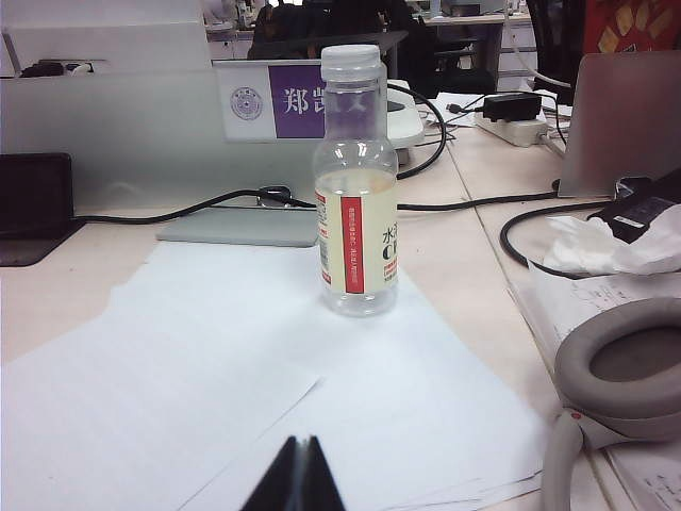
the bottle at (355, 159) depth along approach from the fingertips:
263mm
the bottle at (355, 159) sideways distance from gripper:
Right: 10mm
